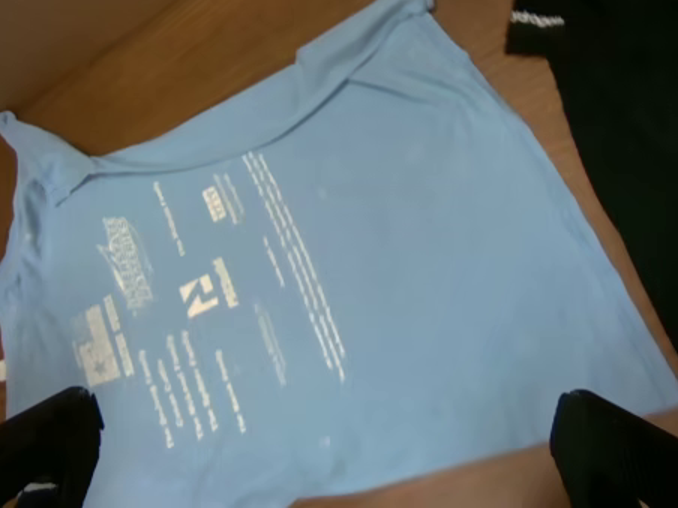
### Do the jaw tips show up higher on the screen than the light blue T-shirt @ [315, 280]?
No.

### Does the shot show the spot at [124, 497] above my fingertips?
No.

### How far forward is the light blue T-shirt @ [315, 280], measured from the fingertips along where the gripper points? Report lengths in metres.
About 0.364 m.

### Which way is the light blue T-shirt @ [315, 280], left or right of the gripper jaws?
Left.

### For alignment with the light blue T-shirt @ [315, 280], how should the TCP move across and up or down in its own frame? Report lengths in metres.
Left: 0.013 m / down: 0.178 m.

